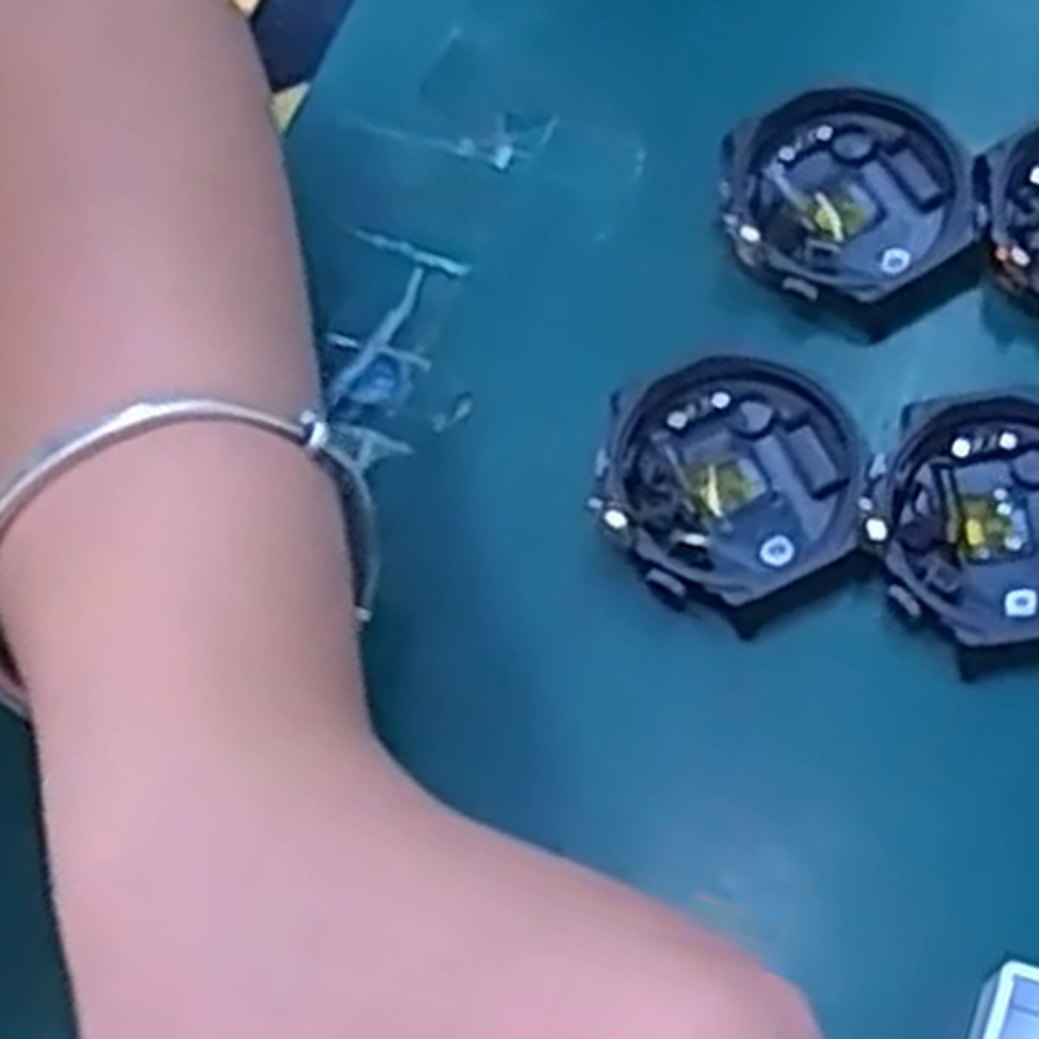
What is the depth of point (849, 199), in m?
0.337
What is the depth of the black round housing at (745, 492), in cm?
31.8
